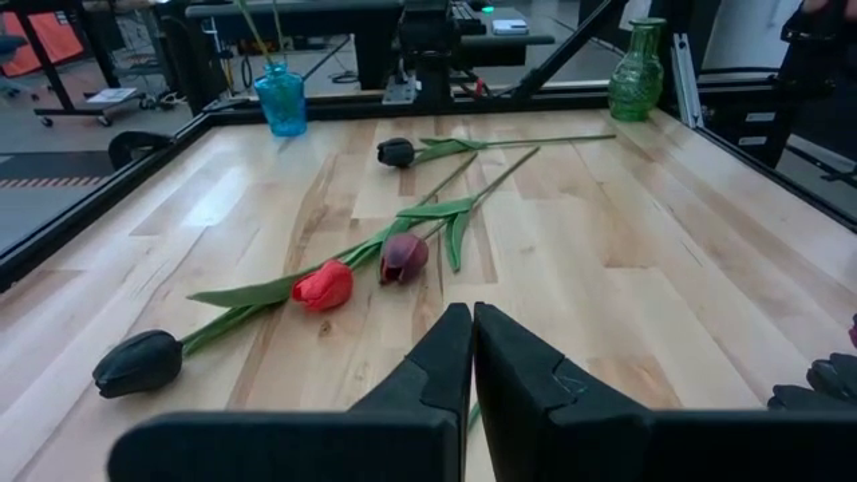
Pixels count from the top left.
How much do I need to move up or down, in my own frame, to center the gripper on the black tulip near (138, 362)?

Down: 10 centimeters.

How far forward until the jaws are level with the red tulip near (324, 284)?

Approximately 19 centimeters.

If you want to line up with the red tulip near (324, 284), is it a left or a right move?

Left.

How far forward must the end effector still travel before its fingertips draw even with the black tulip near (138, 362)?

Approximately 12 centimeters.

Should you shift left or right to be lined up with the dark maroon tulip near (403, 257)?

Left.

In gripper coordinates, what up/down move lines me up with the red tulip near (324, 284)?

Down: 8 centimeters.

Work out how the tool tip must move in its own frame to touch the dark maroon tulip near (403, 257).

Left: 3 centimeters, then down: 7 centimeters, then forward: 22 centimeters.

